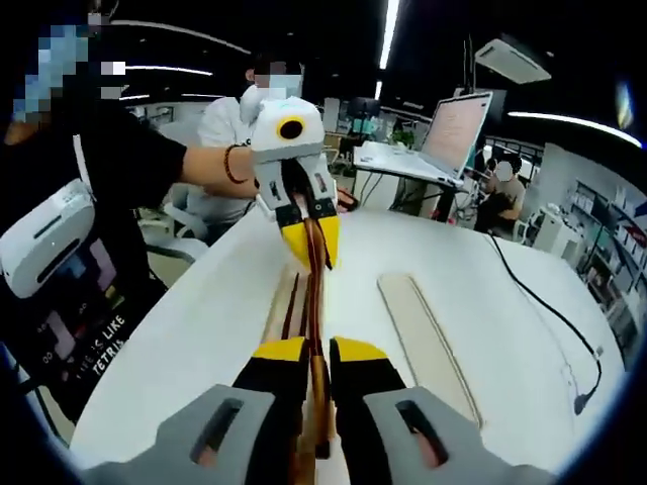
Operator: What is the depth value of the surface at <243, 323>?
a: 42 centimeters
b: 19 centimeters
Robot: b
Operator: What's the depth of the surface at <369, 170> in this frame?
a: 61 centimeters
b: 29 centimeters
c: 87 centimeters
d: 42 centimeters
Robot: d
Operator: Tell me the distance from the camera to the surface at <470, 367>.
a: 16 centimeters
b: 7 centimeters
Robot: a
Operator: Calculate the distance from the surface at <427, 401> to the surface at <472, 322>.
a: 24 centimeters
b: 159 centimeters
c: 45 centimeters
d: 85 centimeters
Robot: a
